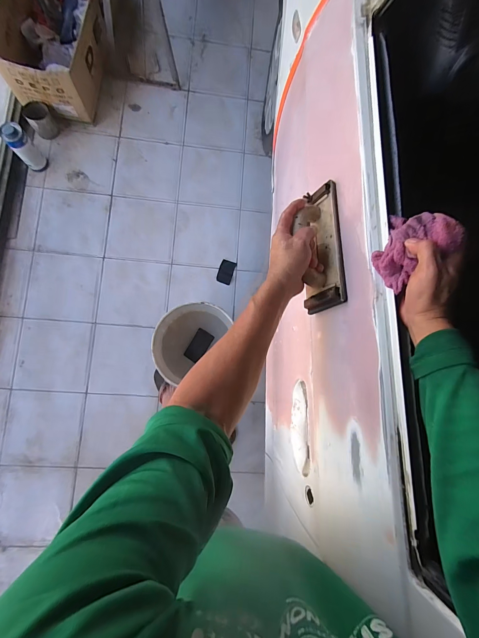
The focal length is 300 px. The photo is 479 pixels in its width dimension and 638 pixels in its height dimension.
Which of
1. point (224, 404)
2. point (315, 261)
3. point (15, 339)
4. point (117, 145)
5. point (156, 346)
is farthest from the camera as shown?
point (117, 145)

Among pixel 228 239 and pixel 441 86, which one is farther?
pixel 228 239

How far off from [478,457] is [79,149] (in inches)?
69.44

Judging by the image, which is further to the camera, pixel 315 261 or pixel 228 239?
pixel 228 239

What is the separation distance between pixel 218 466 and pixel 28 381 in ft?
4.58

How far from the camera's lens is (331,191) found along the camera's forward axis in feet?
1.70

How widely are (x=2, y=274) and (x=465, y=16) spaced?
165.4 cm

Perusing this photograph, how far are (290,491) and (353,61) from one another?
0.82 m

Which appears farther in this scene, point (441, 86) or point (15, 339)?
point (15, 339)

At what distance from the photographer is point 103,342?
1328mm

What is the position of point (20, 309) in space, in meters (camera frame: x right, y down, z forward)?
(-0.958, -0.041, 1.307)

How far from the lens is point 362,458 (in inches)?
16.09

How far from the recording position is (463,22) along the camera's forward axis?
49.6 cm

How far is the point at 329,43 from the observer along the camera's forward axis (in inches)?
23.75

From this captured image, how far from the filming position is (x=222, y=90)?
1530 millimetres

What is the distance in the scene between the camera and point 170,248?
1399 millimetres

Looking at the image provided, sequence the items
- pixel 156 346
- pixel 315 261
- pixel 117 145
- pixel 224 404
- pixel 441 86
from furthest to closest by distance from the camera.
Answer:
pixel 117 145 > pixel 156 346 > pixel 441 86 > pixel 315 261 > pixel 224 404

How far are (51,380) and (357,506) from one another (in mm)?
1434

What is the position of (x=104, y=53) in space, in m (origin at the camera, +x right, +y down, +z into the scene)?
(-0.624, -1.230, 1.380)

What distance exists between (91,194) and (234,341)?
1331 mm

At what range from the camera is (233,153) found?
4.891 feet

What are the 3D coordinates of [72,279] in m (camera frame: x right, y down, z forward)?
(-0.757, -0.180, 1.350)

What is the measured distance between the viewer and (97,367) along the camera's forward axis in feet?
4.35
